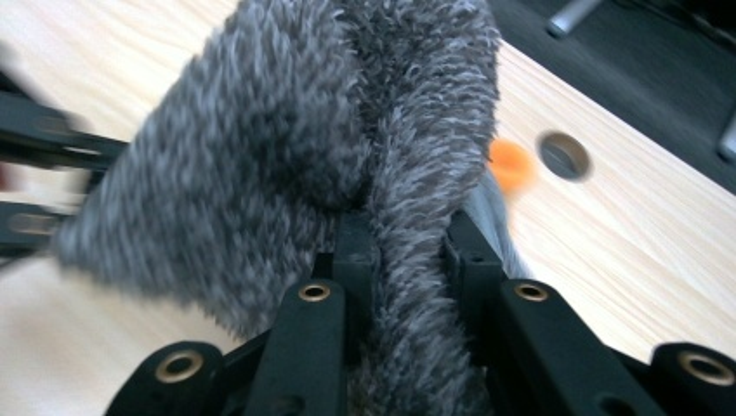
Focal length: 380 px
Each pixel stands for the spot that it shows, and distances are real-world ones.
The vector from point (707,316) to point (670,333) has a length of 4.0 centimetres.
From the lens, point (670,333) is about 26.6 centimetres away.
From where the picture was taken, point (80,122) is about 25.0 centimetres away.
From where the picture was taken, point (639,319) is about 26.6 centimetres away.
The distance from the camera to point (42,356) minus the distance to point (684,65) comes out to -133.8 centimetres.
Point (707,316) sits 27.9 centimetres from the camera.
